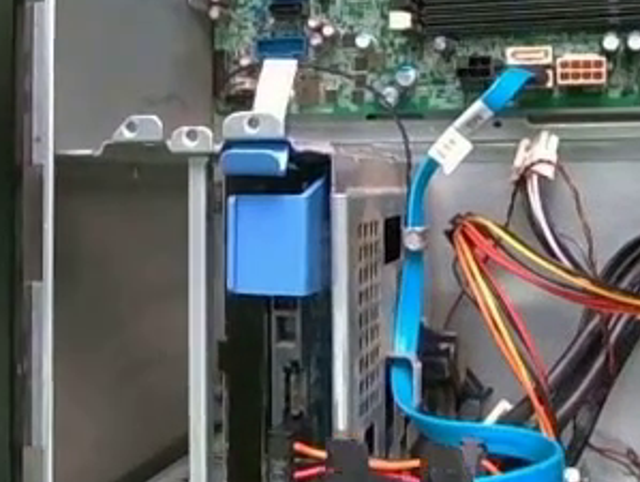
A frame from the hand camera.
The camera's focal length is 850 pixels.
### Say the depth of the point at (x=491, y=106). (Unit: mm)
It's roughly 291 millimetres from the lens.

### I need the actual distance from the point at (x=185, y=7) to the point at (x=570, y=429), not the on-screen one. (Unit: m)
0.231 metres or so.

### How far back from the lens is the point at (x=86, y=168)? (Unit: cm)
Roughly 28.2 centimetres from the viewpoint.

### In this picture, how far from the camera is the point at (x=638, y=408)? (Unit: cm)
I'd say 34.5 centimetres.

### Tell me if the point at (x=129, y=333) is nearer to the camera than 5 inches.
Nope.

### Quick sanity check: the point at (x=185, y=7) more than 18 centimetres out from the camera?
Yep.

